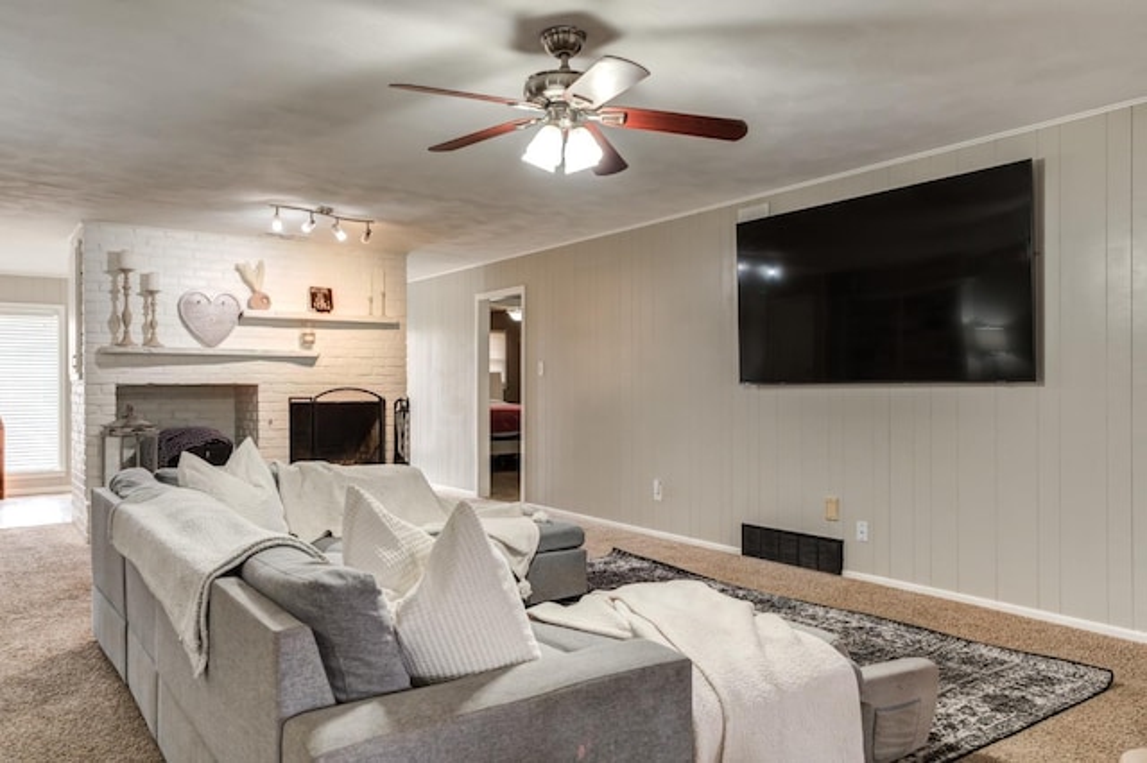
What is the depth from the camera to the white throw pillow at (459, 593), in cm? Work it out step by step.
Edge pixels: (461, 502), (515, 665)
Physical span across the line of sight ≈ 34.1 cm
Apparent span = √((515 - 461)² + (665 - 502)²) = 172 px
Focal length ≈ 820 px
Distance from the camera = focal length · physical span / apparent span = 820 · 34.1 / 172 = 162.6 cm
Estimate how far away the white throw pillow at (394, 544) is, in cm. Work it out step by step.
Edge pixels: (343, 512), (425, 568)
Physical span across the line of sight ≈ 22.7 cm
Apparent span = √((425 - 343)² + (568 - 512)²) = 99 px
Distance from the camera = focal length · physical span / apparent span = 820 · 22.7 / 99 = 188.0 cm
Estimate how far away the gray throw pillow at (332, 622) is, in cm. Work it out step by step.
Edge pixels: (280, 546), (394, 692)
Physical span across the line of sight ≈ 34.8 cm
Apparent span = √((394 - 280)² + (692 - 546)²) = 185 px
Distance from the camera = focal length · physical span / apparent span = 820 · 34.8 / 185 = 154.2 cm
